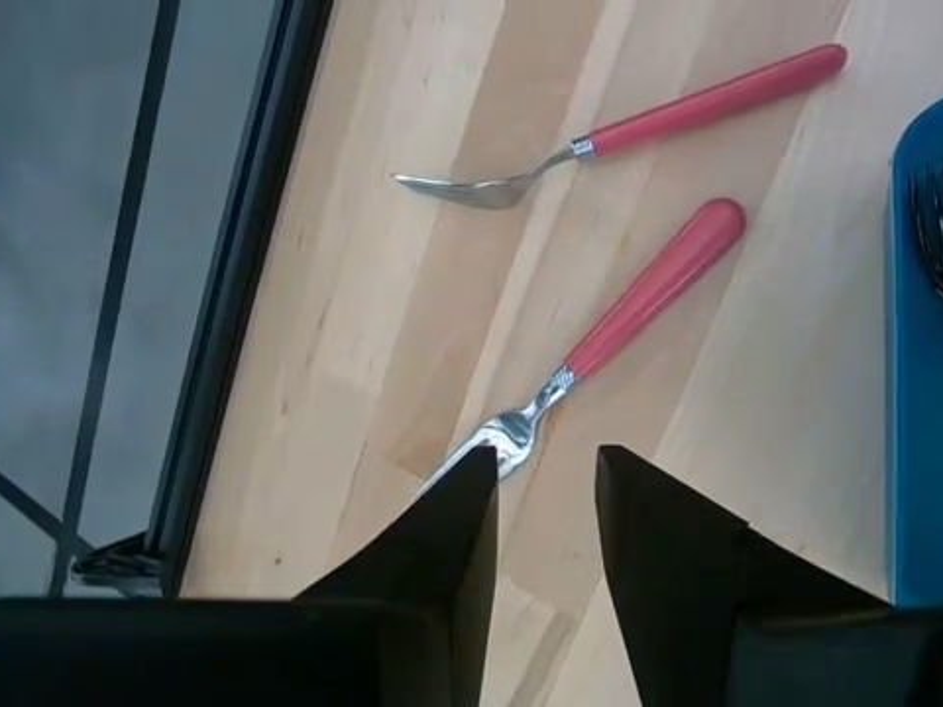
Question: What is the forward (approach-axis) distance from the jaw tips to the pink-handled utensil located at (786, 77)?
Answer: Roughly 6.6 in ahead of the tips.

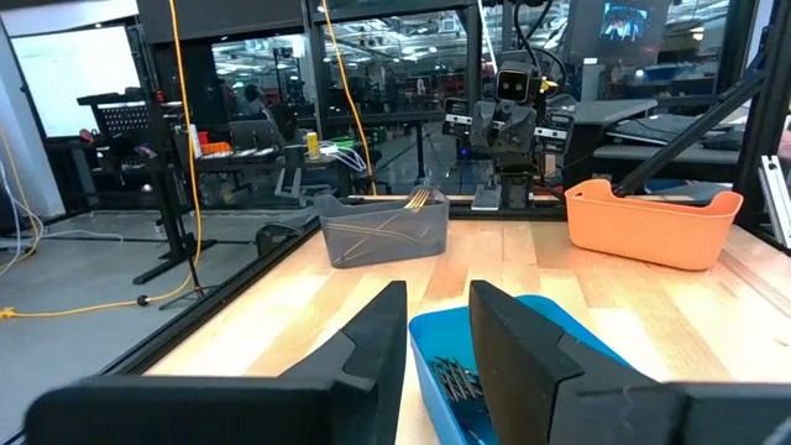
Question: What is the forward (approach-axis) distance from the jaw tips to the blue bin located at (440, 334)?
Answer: Roughly 7.3 in ahead of the tips.

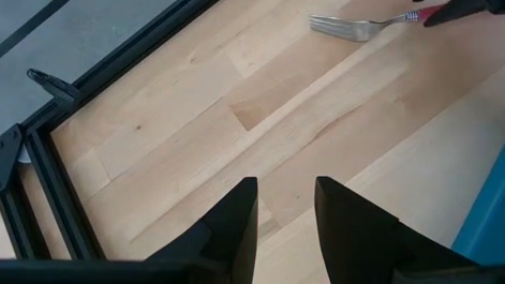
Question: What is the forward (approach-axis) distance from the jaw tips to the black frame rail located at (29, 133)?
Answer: Roughly 10.3 in ahead of the tips.

